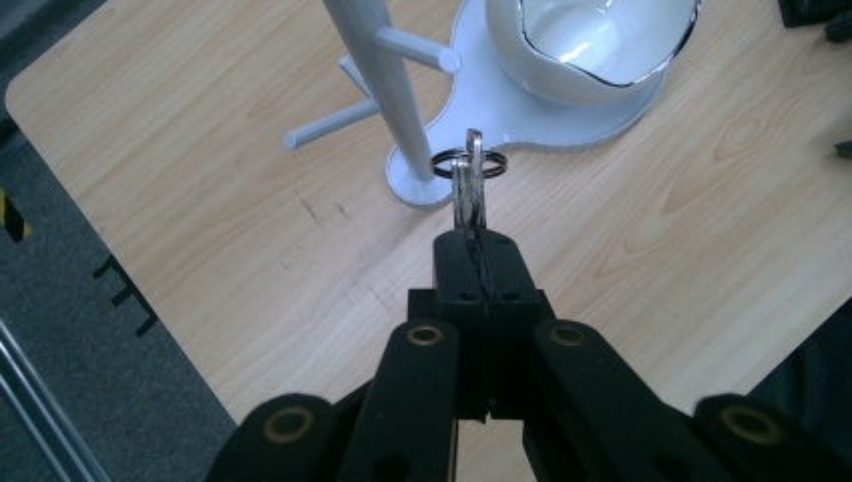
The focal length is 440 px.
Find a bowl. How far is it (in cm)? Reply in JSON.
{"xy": [583, 49], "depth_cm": 33.7}
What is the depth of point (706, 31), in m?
0.342
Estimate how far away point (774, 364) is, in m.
0.303
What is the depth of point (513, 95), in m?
0.338
